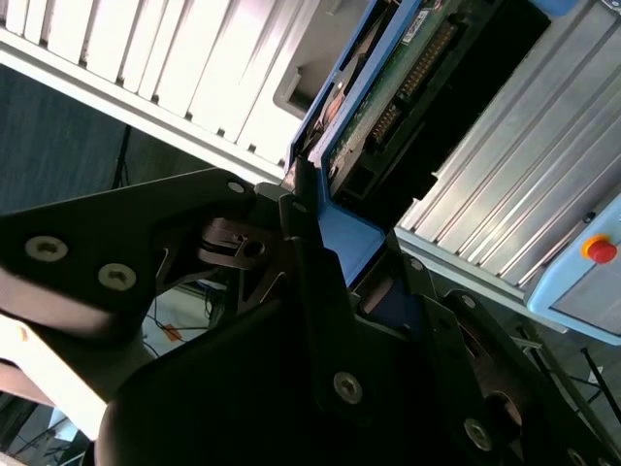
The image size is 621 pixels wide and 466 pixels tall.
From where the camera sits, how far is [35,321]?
0.07 meters

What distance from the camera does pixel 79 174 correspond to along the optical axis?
4.391 ft

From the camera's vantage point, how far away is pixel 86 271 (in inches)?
2.64

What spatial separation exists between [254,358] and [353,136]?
95 millimetres

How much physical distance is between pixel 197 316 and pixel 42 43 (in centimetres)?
119.9

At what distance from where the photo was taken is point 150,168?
1.32 meters

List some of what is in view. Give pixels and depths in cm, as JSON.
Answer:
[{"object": "blue rail", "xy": [340, 218], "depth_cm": 12.9}]

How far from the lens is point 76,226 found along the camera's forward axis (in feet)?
0.24

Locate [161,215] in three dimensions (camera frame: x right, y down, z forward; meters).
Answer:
(-0.034, -0.004, 0.087)

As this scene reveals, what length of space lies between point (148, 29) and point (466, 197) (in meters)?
0.42

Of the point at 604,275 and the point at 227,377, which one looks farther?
the point at 604,275

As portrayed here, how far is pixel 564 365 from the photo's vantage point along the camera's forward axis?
185.6cm

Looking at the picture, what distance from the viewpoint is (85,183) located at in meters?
1.36

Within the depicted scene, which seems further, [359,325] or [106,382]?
[359,325]

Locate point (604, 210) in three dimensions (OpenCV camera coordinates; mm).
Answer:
(363, -25, 468)

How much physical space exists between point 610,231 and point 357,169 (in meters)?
0.50

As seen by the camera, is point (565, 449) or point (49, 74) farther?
point (49, 74)

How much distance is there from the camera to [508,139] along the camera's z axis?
45.7cm
